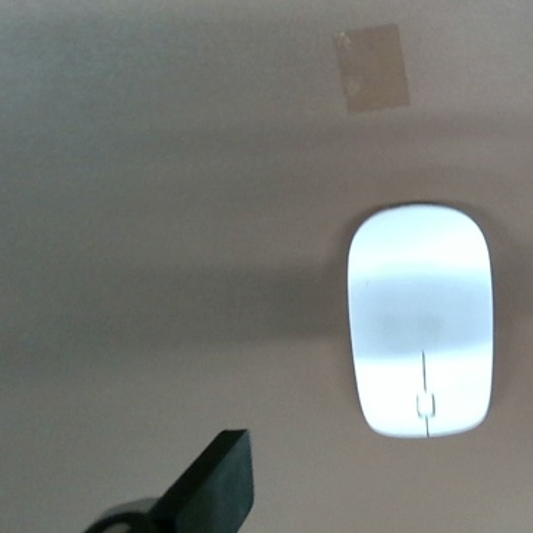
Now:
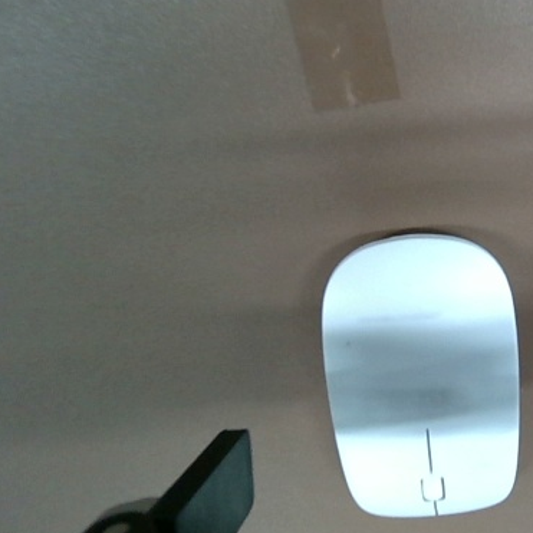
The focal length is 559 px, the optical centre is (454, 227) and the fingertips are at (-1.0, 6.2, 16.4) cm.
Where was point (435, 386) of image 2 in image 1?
[430, 316]
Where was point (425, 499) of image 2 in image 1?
[419, 414]
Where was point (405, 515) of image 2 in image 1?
[403, 434]
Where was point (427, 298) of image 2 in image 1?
[426, 252]
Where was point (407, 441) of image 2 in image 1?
[407, 361]
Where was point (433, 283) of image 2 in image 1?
[431, 242]
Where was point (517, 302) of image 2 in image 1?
[493, 259]
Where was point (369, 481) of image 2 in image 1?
[377, 394]
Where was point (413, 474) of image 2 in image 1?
[410, 391]
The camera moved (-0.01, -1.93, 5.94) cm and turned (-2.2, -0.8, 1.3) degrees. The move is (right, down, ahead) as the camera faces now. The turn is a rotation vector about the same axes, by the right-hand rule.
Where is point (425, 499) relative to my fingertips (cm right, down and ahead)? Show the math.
Same point in image 1: (419, 414)
Lens distortion: small
With the camera's turn undone = (419, 414) rotated by (2.2, 0.8, -1.3) degrees = (431, 391)
Disparity in y = 391 − 499 = -108 px
Pixels from centre = 391 − 227 = 164 px
Depth = (focal length × move down − pixels from centre × move ahead) ÷ disparity = (559 × (-1.93) − 164 × 5.94) ÷ (-108) = (-1078.87 − 974.16) ÷ (-108) = -2053.03 ÷ (-108) = 19.0 cm
Right of the camera = (x − centre x) × depth ÷ focal length = (425 − 454) × 19.0 ÷ 559 = -1.0 cm
Down from the camera = (y − centre y) × depth ÷ focal length = (499 − 227) × 19.0 ÷ 559 = 9.2 cm
From the fingertips = (right, down, depth) − fingertips = (-1.0, 9.2, 19.0) − (-1.0, 6.2, 16.4) = (0.0, 3.0, 2.6) cm
Between the fingers? no
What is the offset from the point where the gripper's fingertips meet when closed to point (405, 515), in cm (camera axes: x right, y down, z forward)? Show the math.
Same point in image 1: (403, 434)
Lens distortion: small
With the camera's turn undone = (403, 434) rotated by (2.2, 0.8, -1.3) degrees = (416, 411)
Disparity in y = 411 − 515 = -104 px
Pixels from centre = 411 − 227 = 184 px
Depth = (focal length × move down − pixels from centre × move ahead) ÷ disparity = (559 × (-1.93) − 184 × 5.94) ÷ (-104) = (-1078.87 − 1092.96) ÷ (-104) = -2171.83 ÷ (-104) = 20.9 cm
Right of the camera = (x − centre x) × depth ÷ focal length = (405 − 454) × 20.9 ÷ 559 = -1.8 cm
Down from the camera = (y − centre y) × depth ÷ focal length = (515 − 227) × 20.9 ÷ 559 = 10.8 cm
From the fingertips = (right, down, depth) − fingertips = (-1.8, 10.8, 20.9) − (-1.0, 6.2, 16.4) = (-0.8, 4.6, 4.5) cm
Between the fingers? no
